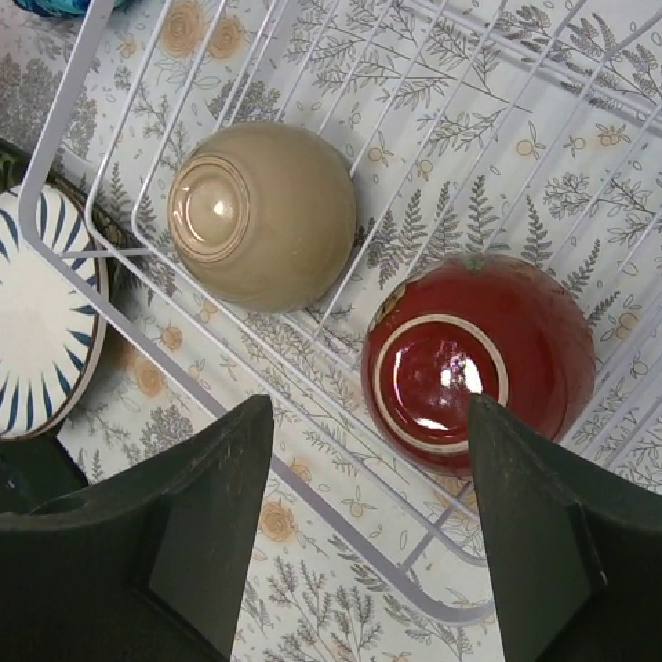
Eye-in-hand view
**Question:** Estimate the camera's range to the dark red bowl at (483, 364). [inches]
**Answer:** Roughly 8.6 in.

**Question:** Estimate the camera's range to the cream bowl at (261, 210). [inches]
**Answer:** Roughly 10.2 in.

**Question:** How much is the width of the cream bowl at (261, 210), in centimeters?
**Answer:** Roughly 9.6 cm.

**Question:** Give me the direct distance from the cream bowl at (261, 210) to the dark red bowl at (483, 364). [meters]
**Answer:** Roughly 0.128 m.

